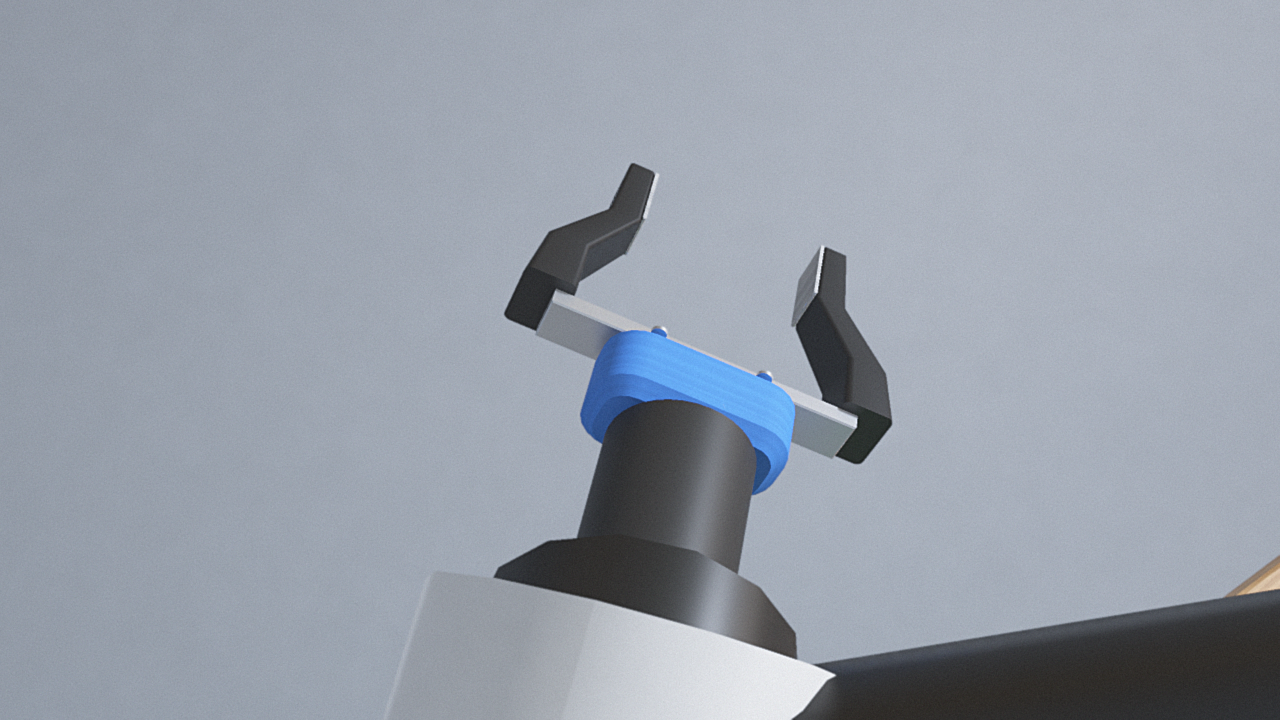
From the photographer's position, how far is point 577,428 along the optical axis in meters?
1.685

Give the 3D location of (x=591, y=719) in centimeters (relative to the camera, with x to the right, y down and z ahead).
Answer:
(-0.9, 7.0, 30.6)

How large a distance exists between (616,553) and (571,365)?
1.340 meters

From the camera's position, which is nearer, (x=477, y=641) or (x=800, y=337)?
(x=477, y=641)

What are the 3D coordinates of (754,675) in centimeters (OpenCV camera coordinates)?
(2.3, 6.3, 31.3)

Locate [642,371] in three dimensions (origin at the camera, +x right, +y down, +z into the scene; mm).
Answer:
(1, 3, 439)

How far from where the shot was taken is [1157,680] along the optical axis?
29.4cm

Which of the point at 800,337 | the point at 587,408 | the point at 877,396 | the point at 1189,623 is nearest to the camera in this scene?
the point at 1189,623

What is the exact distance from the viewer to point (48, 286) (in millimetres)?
1726

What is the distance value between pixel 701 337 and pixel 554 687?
140.8cm

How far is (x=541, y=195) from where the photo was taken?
1.755 m

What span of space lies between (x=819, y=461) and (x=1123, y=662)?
1.379m

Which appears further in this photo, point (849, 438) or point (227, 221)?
point (227, 221)

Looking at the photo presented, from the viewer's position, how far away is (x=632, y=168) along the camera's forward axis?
0.508 metres

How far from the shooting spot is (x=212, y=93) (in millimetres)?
1787

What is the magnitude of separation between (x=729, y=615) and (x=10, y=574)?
1.460 m

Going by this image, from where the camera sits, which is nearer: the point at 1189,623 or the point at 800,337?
the point at 1189,623

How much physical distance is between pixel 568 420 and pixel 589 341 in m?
1.227

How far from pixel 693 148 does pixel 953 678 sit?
148.9cm

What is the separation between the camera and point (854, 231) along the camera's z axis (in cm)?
174.4

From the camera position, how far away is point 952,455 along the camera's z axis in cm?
167.8

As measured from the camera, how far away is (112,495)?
5.464 feet

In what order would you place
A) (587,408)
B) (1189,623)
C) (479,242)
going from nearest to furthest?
(1189,623) < (587,408) < (479,242)
